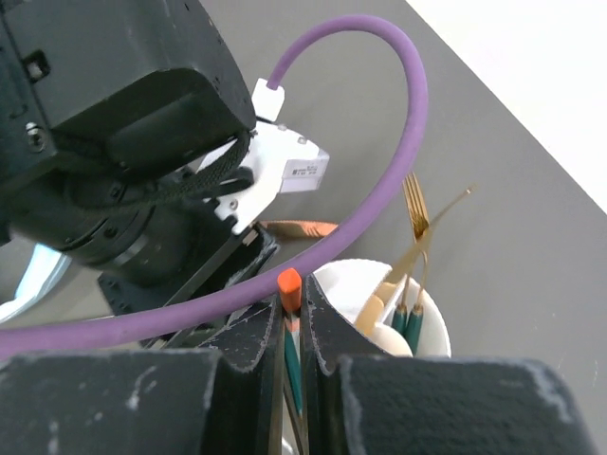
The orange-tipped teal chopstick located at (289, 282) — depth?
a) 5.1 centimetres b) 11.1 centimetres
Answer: b)
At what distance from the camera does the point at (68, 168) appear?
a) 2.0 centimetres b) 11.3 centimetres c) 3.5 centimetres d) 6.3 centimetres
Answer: b)
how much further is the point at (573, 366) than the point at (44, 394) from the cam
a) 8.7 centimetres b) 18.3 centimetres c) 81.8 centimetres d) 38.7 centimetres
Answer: d)
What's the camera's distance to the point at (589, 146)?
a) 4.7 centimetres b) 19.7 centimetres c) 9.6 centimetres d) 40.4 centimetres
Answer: d)
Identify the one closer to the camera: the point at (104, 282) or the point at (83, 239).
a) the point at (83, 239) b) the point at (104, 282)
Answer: a)
